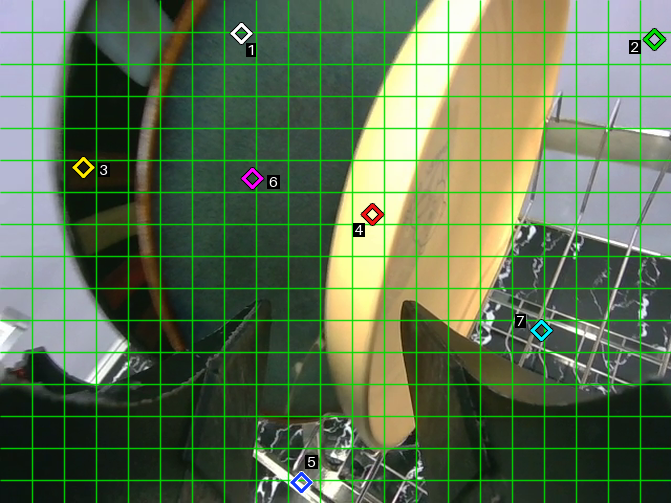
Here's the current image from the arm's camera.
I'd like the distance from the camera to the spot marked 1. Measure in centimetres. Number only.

12.4

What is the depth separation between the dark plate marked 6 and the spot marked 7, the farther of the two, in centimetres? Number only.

35.7

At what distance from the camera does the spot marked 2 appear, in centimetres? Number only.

33.8

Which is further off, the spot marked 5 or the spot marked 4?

spot marked 5

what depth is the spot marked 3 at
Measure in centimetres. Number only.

12.7

